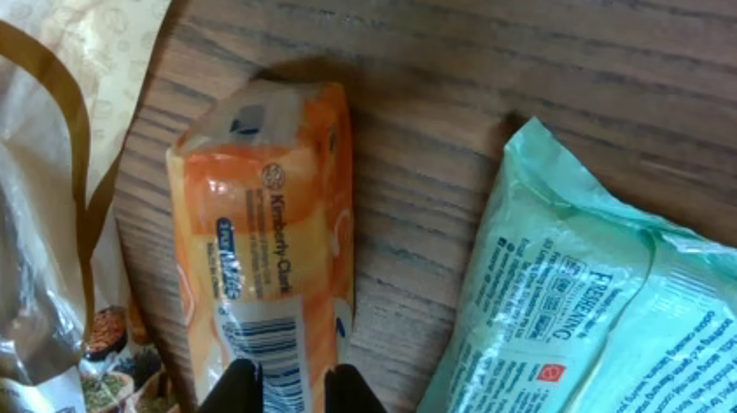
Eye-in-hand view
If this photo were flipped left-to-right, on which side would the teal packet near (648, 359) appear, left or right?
left
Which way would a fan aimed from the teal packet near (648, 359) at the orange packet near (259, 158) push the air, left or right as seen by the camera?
left
